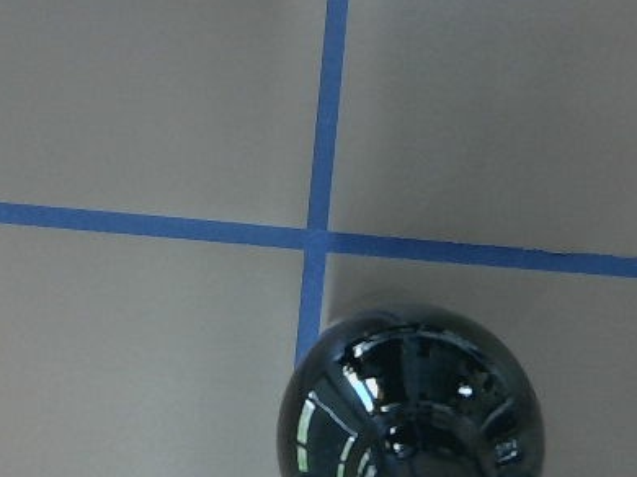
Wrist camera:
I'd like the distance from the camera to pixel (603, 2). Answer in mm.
about 346 millimeters
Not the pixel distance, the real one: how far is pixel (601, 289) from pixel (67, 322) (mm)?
about 251 millimeters
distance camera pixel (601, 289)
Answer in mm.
about 345 millimeters
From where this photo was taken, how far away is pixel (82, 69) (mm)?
about 363 millimeters
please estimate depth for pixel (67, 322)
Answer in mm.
about 362 millimeters
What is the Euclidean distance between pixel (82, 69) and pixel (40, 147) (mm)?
about 42 millimeters
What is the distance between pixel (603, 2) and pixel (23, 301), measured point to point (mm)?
about 306 millimeters
